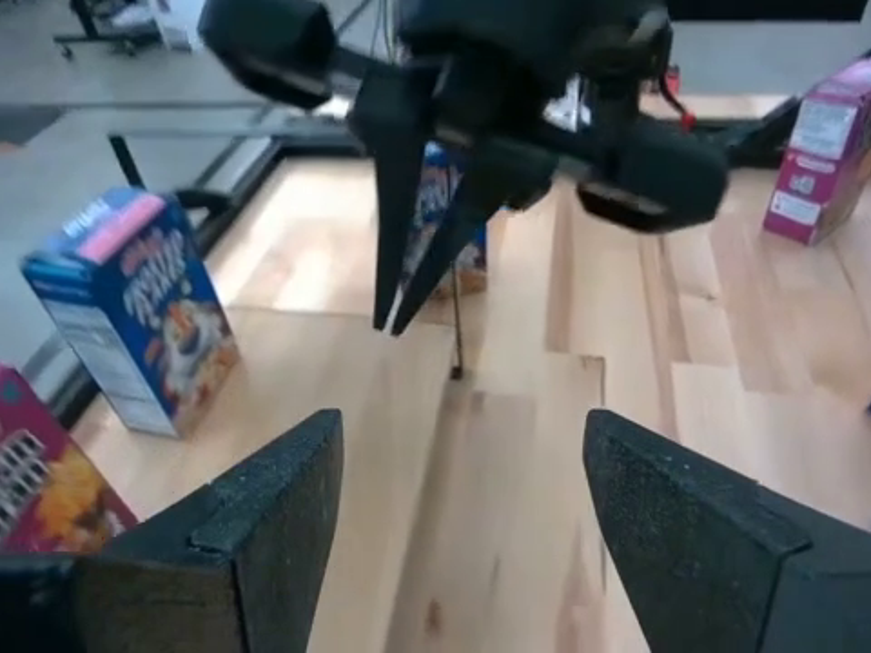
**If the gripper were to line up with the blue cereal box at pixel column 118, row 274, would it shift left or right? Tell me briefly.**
Left, that's it.

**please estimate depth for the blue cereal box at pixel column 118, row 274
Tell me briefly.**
Looks like 275 millimeters.

